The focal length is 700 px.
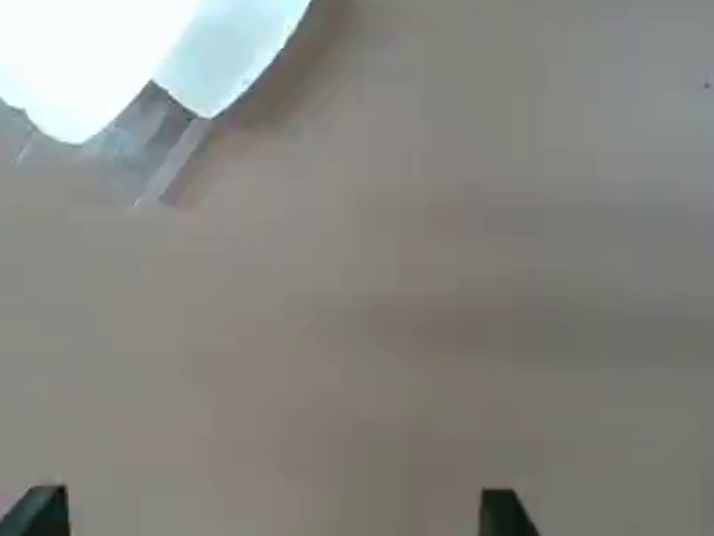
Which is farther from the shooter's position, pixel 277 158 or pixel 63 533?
pixel 277 158

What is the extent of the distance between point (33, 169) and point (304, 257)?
9.61 inches

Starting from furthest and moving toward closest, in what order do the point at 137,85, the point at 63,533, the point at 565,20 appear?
1. the point at 565,20
2. the point at 137,85
3. the point at 63,533

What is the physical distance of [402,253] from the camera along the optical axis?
0.604m

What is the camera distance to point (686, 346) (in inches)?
24.69

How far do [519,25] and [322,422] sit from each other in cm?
37.8

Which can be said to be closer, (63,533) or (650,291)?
(63,533)

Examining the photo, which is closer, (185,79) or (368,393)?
(185,79)

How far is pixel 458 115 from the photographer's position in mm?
583

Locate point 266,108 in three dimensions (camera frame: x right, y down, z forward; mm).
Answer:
(-76, -133, 577)

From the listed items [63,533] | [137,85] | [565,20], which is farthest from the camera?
[565,20]

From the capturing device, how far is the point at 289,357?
24.37 inches

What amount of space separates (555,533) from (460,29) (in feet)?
1.516

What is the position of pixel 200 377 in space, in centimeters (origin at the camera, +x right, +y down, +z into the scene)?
(-14.2, 9.9, 62.0)

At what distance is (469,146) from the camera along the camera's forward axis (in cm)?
58.8

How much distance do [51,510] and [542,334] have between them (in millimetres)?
534

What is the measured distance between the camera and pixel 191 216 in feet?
1.942

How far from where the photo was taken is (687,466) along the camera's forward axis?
2.131 feet

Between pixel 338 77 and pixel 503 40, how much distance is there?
0.449ft

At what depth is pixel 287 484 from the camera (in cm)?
64.2

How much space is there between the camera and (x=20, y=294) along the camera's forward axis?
0.600 metres

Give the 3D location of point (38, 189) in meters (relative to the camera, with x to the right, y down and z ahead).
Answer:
(-0.274, -0.068, 0.583)

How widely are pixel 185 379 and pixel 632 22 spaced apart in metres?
0.482
